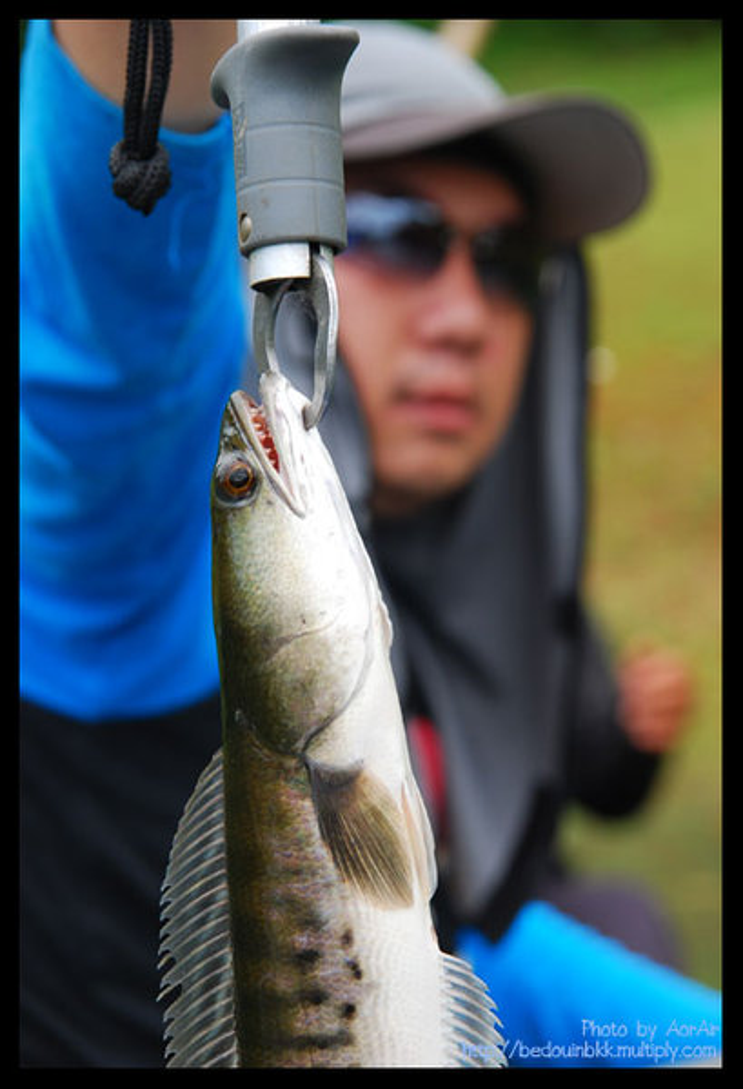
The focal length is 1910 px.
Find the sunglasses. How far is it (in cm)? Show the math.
Location: (433, 238)
Edges: (347, 216), (540, 271)
Span in pixels = √((540 - 347)² + (271 - 216)²) = 201 px
Real span ≈ 10.6 cm
Depth = focal length · real span / span in pixels = 1910 · 10.6 / 201 = 100.7 cm
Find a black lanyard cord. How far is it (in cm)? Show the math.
Location: (144, 118)
Edges: (137, 209), (151, 19)
Span in pixels = √((151 - 137)² + (209 - 19)²) = 191 px
Real span ≈ 6.3 cm
Depth = focal length · real span / span in pixels = 1910 · 6.3 / 191 = 63.0 cm
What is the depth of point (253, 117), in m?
0.571
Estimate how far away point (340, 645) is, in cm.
57.2
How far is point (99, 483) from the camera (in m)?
0.790
